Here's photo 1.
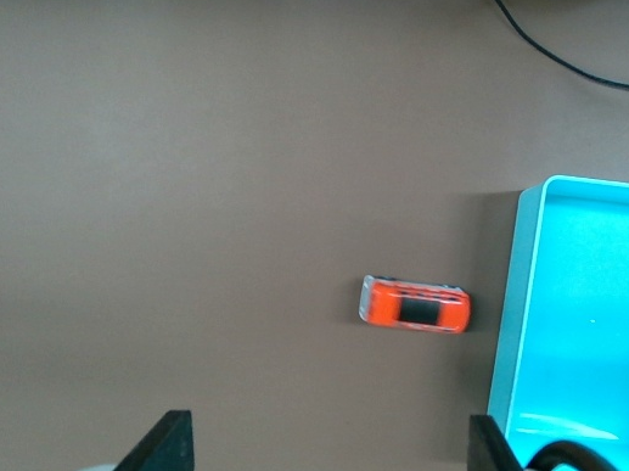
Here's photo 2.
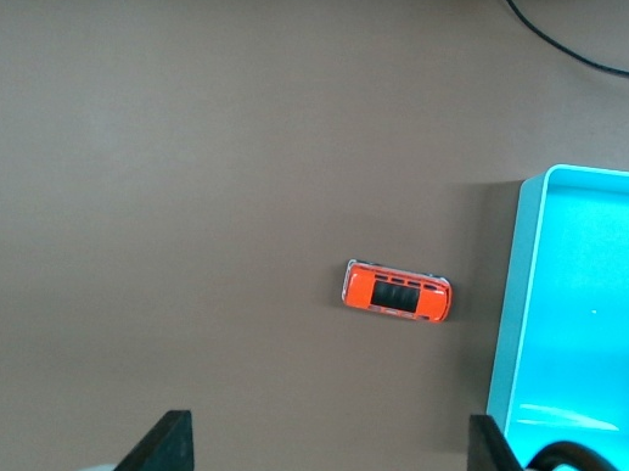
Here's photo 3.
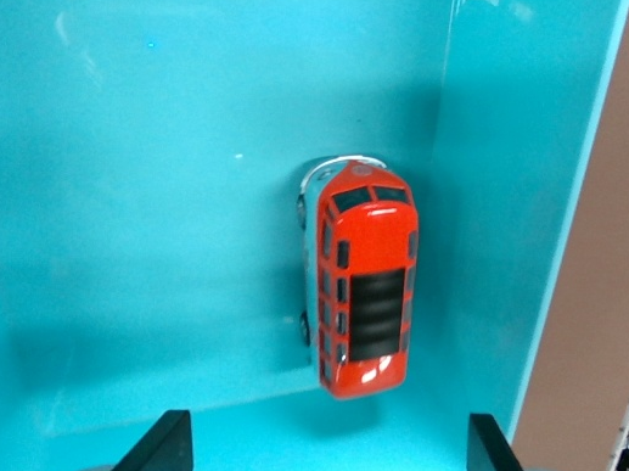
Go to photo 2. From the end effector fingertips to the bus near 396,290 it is 350 millimetres.
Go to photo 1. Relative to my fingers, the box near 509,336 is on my right.
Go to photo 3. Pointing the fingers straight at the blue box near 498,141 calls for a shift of 73 millimetres to the right and 104 millimetres up.
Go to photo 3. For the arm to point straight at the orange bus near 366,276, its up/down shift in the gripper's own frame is 42 millimetres up.
